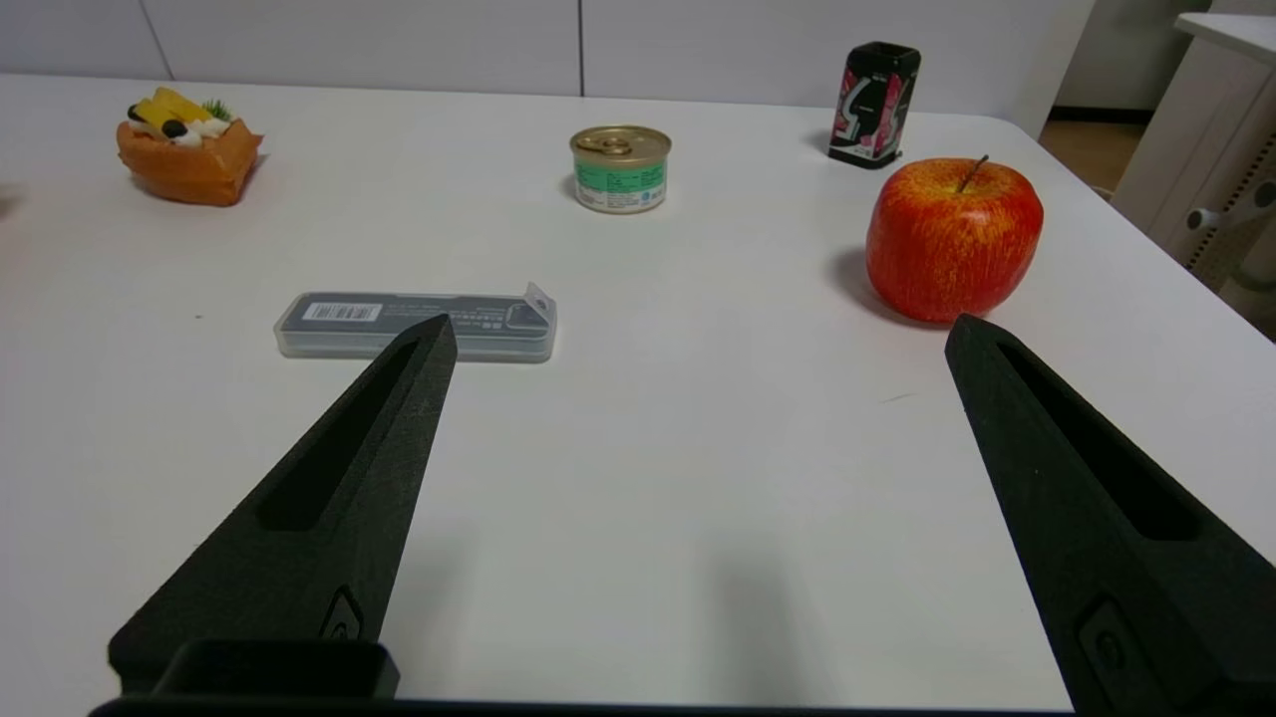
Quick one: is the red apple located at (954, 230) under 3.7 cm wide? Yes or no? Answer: No
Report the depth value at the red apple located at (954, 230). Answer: Maybe 28.6 cm.
